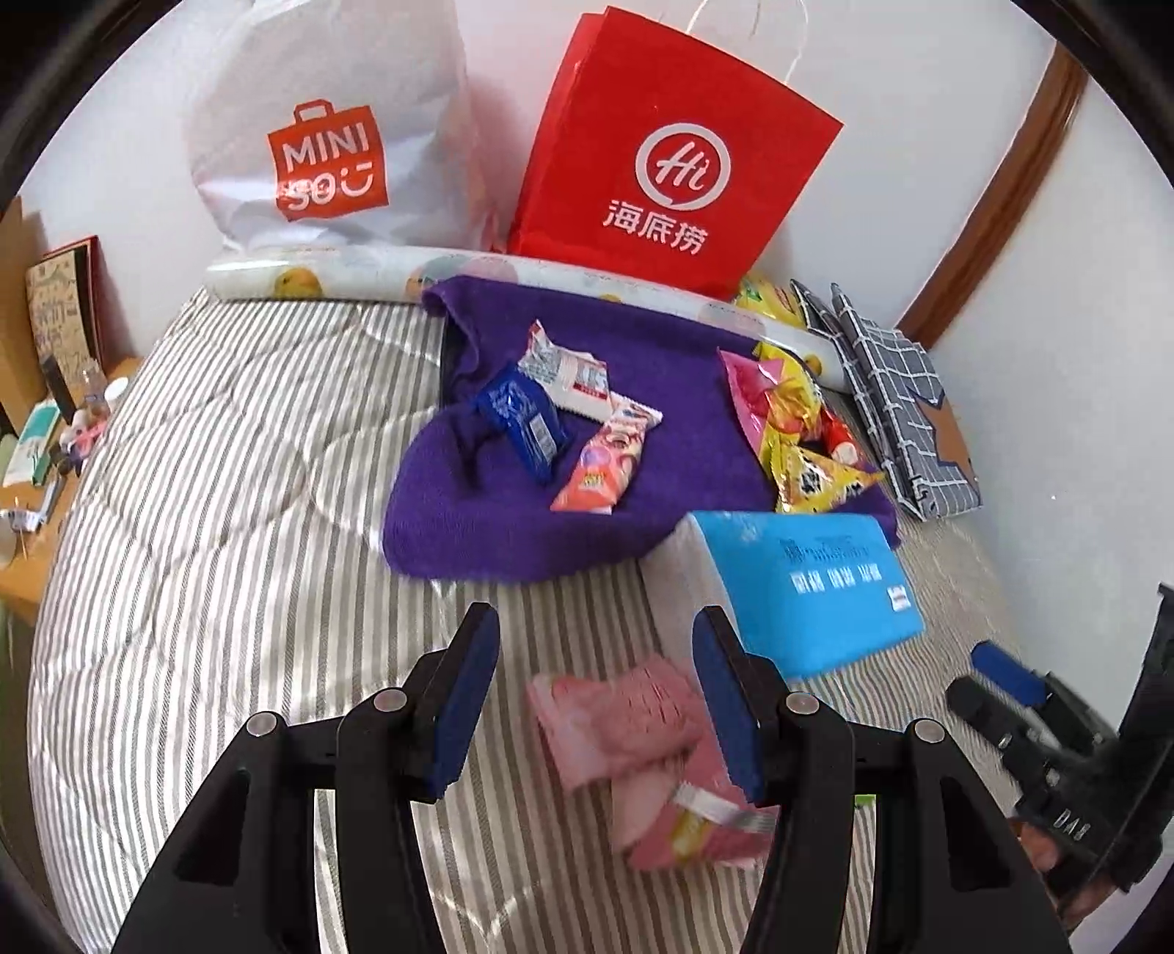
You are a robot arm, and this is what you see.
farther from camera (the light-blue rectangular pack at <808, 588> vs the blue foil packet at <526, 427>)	The blue foil packet
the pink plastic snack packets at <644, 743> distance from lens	16.4 centimeters
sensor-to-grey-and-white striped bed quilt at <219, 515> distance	17.0 centimeters
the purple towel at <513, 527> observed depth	18.8 centimeters
